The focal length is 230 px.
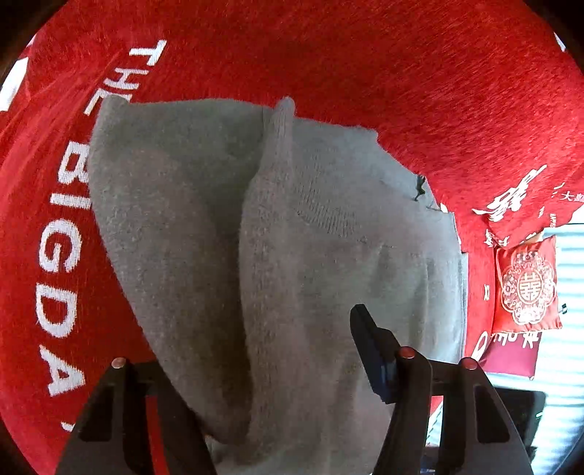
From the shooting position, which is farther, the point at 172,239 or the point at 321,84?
the point at 321,84

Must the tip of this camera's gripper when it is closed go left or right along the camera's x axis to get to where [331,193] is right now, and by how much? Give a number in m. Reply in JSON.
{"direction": "right", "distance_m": 0.032}

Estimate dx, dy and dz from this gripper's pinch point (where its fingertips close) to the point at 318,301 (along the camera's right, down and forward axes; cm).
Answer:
(1.8, 0.4, 2.7)

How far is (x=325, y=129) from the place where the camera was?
0.181 m

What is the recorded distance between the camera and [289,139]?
0.517ft

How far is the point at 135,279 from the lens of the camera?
0.093m

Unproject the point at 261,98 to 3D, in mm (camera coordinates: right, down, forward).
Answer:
(-29, -133, 169)

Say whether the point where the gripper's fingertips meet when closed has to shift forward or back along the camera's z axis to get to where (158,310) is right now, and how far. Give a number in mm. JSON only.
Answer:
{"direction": "back", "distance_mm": 35}

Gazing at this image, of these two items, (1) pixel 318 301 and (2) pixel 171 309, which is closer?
(2) pixel 171 309

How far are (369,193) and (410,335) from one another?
15.7cm

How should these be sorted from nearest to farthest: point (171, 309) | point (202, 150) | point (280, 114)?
point (171, 309), point (202, 150), point (280, 114)

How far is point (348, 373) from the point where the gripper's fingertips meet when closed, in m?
0.080

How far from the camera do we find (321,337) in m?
0.153

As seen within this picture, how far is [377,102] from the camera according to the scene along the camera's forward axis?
7.11 inches

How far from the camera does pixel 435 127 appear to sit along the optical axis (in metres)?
0.194

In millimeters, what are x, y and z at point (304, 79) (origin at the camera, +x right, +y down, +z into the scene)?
(10, -151, 161)

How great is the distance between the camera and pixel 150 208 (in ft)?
0.343

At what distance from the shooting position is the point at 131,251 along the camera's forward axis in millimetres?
95

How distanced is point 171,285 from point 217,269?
28 mm

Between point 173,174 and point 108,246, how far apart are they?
5.7 centimetres

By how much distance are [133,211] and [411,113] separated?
261 millimetres

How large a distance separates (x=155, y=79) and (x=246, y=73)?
8.1cm

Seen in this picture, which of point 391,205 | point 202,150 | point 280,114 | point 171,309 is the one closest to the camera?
point 171,309

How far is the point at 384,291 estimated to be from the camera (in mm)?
196

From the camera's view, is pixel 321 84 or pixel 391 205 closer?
pixel 321 84

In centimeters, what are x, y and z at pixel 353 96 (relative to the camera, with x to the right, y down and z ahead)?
(5.9, -14.7, 17.8)

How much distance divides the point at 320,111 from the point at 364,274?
0.529 ft
